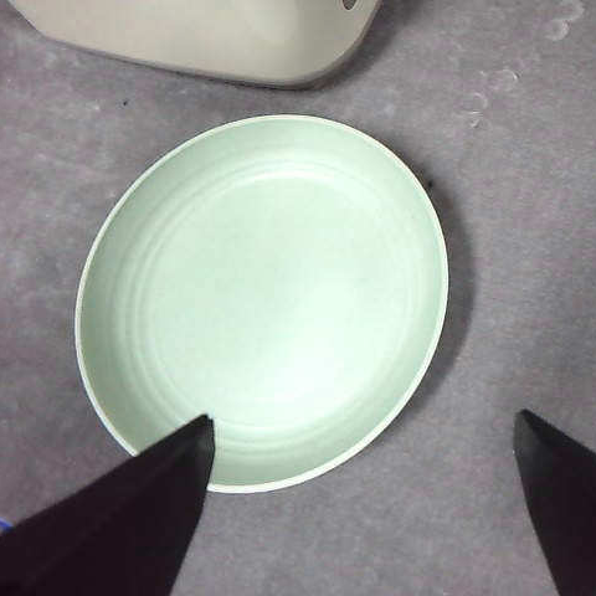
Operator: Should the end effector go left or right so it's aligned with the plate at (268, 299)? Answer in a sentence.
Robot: To reach the plate at (268, 299), the hand has to go left.
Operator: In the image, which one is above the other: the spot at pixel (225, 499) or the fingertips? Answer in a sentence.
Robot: The fingertips appear above the spot at pixel (225, 499) in the image.
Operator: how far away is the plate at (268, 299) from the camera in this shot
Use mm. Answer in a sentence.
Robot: The depth of the plate at (268, 299) is 307 mm.
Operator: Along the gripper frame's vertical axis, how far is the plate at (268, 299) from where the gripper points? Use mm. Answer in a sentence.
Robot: The TCP, moving up or down in gripper coordinates to center on the plate at (268, 299), needs to go 41 mm down.
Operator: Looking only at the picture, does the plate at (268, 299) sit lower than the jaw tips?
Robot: No.
